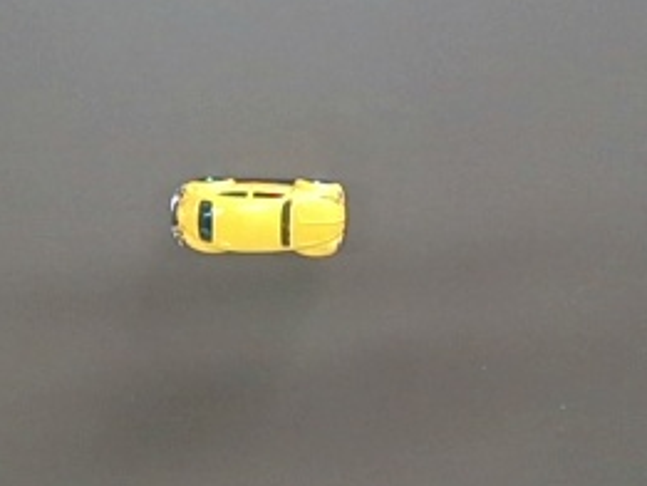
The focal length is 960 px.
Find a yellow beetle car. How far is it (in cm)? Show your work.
Pixel: (216, 214)
Edges: (172, 218), (345, 218)
Apparent size = 345 - 172 = 173 px
True size ≈ 10.9 cm
Distance = focal length * true size / apparent size = 960 * 10.9 / 173 = 60.5 cm
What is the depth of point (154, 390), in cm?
64.8
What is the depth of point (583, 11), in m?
0.600
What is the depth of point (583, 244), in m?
0.627
